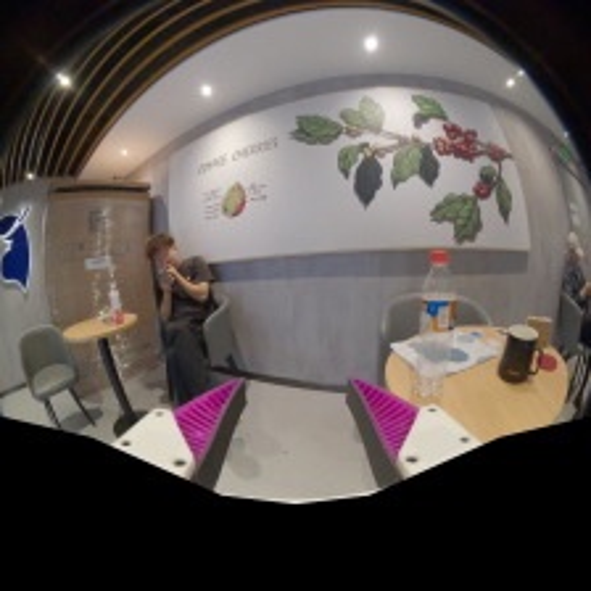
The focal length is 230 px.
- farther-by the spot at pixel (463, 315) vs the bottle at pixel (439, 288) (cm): 74
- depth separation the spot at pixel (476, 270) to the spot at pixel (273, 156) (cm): 29
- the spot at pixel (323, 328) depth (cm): 159
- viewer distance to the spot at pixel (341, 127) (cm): 121
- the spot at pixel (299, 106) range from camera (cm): 126
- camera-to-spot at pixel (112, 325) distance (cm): 91
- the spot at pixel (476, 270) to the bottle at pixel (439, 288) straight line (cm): 127
